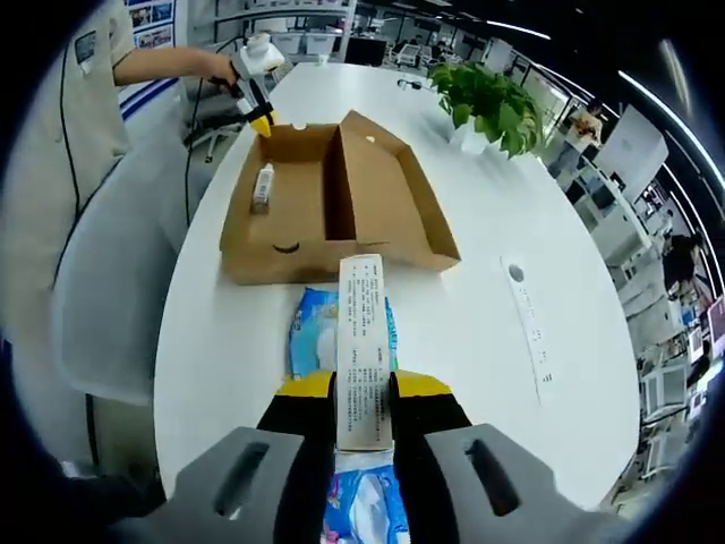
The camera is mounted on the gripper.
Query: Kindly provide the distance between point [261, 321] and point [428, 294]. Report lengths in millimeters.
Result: 234 mm
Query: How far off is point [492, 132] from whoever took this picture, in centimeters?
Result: Maybe 48.5 cm.
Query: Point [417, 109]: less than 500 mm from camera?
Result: no
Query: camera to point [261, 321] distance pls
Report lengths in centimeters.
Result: I'd estimate 27.5 cm.
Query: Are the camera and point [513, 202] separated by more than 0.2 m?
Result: yes
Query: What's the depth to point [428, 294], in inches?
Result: It's about 13.3 in away.
